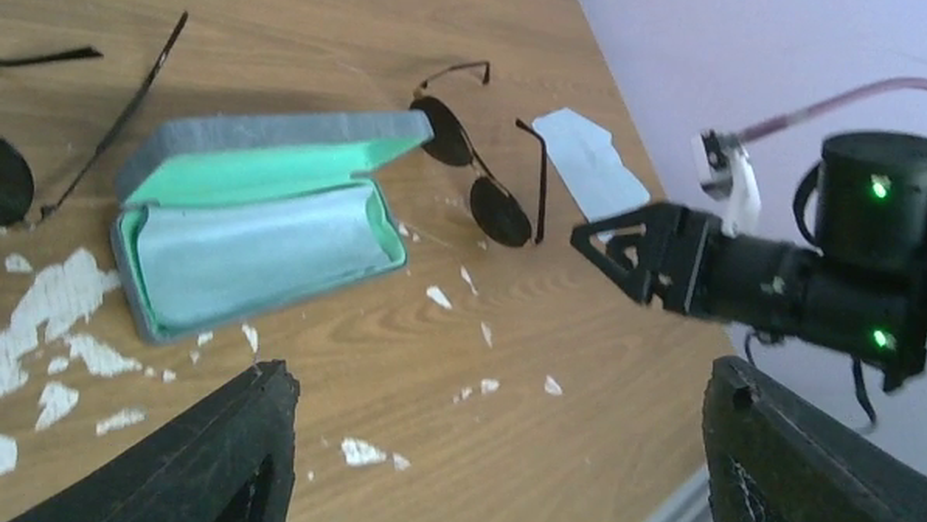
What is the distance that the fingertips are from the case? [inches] 11.1 inches
